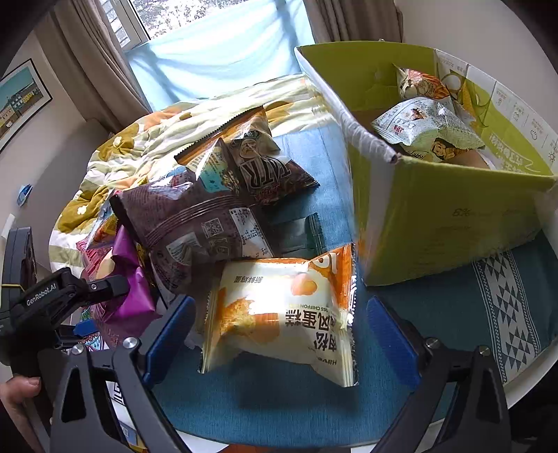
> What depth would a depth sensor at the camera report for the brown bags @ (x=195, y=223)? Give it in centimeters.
12.4 cm.
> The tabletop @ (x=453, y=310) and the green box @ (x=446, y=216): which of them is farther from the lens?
The tabletop.
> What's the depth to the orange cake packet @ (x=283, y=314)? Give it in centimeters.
10.9 cm.
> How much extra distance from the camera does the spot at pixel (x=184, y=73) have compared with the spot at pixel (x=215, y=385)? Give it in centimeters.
85.8 cm.
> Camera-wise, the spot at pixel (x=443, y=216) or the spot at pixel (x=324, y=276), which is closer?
The spot at pixel (x=443, y=216).
